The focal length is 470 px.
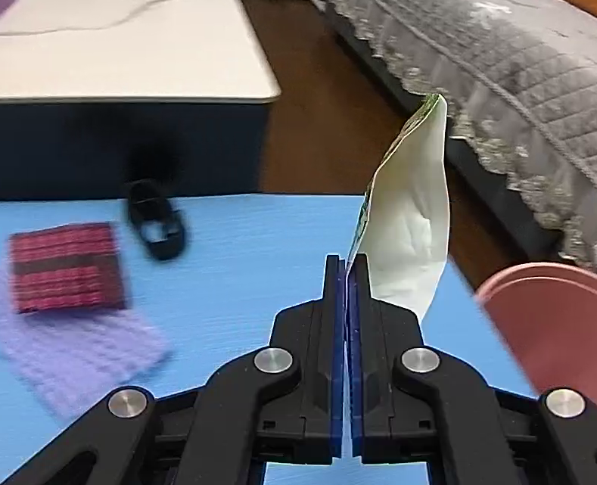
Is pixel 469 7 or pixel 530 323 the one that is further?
pixel 469 7

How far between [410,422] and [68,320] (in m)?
0.26

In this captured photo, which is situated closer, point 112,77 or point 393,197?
point 393,197

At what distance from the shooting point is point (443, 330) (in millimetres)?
331

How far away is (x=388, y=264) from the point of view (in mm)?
136

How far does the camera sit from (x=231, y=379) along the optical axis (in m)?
0.08

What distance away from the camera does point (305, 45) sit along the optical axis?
1575 millimetres

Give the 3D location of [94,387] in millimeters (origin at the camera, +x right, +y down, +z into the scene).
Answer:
(-121, 90, 250)

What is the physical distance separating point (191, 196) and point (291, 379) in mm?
331

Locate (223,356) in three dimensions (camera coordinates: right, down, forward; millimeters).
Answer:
(-49, 75, 293)

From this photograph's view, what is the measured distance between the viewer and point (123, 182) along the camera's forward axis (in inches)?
14.32

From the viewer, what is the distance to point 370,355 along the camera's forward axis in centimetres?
8.8

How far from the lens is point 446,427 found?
6.6cm

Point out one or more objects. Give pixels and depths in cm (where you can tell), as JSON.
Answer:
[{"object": "red checked packet", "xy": [68, 267], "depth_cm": 27.0}, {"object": "black clip", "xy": [154, 222], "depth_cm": 34.4}, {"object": "purple foam net", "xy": [74, 339]}, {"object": "bin", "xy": [589, 339], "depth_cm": 45.9}]

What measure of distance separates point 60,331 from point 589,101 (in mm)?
733

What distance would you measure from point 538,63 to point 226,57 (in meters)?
0.58

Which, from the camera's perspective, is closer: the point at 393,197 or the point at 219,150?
the point at 393,197

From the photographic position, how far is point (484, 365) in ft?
1.02
